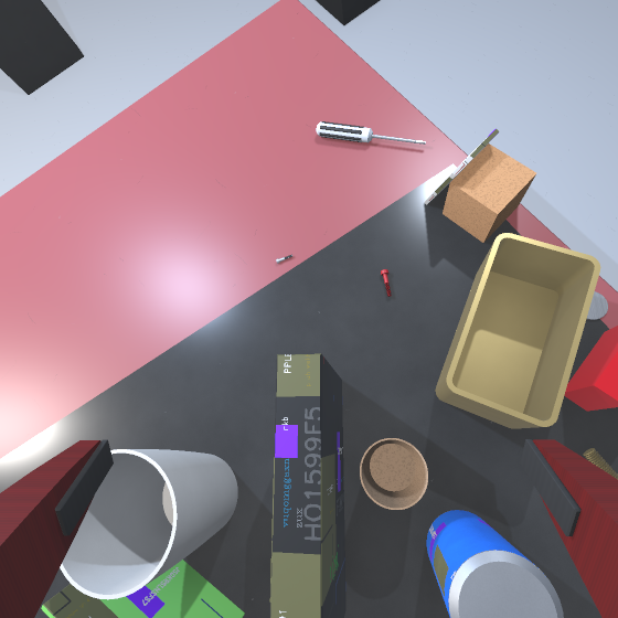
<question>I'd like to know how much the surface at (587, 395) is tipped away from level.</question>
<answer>~90°</answer>
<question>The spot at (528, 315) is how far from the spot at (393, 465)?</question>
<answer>~7 inches</answer>
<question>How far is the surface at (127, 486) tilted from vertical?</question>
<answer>~3°</answer>
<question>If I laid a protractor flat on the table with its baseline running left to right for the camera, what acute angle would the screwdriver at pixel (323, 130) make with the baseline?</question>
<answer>~17°</answer>
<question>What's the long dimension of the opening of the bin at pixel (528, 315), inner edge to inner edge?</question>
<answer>~5 inches</answer>
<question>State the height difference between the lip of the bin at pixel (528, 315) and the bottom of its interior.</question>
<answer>~3 inches</answer>
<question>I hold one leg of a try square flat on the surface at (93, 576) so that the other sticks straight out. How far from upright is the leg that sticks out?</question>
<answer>~89°</answer>
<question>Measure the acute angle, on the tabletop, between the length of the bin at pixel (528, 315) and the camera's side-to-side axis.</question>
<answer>~66°</answer>
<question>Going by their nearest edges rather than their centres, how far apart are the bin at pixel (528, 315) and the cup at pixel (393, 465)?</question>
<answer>~2 inches</answer>
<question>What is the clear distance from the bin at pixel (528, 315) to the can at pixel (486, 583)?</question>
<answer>~3 inches</answer>
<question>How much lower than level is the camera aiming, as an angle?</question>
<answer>~70°</answer>
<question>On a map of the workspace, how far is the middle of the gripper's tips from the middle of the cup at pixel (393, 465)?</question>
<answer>~1 inch</answer>
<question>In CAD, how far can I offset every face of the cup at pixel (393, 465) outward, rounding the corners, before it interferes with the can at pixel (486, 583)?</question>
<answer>~1 inch</answer>
